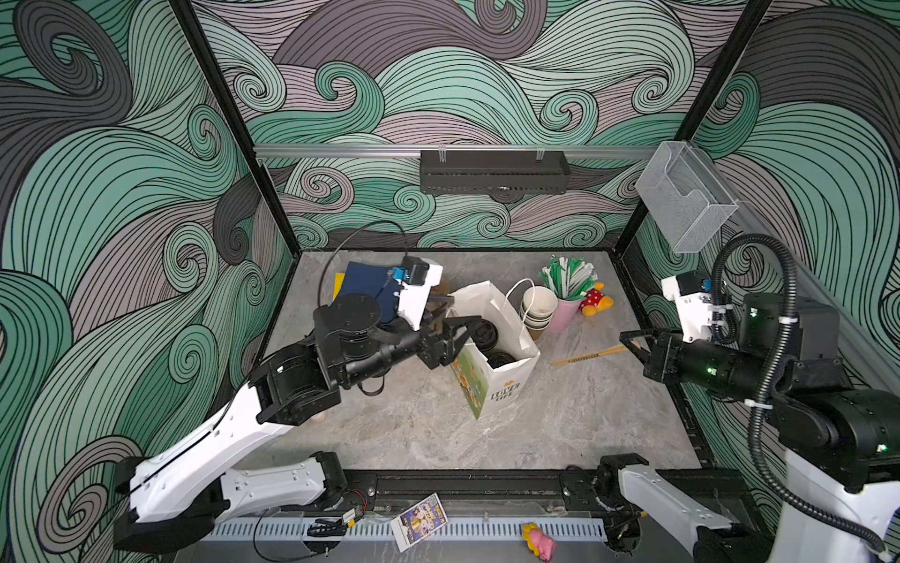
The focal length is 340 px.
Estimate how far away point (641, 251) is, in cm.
115.3
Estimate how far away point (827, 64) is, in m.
0.59
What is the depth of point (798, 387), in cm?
32.8
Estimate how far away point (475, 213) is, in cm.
116.1
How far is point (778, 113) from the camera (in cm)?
69.2
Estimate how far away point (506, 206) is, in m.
1.15
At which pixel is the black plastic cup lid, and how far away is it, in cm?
(504, 358), 82.5 cm
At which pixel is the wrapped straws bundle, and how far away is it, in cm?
(570, 279), 94.6 cm
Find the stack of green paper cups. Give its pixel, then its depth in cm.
(538, 314), 87.2 cm
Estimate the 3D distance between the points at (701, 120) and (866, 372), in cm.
66.0
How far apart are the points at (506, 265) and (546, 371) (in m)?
0.40
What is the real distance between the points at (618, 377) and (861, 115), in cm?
68.3
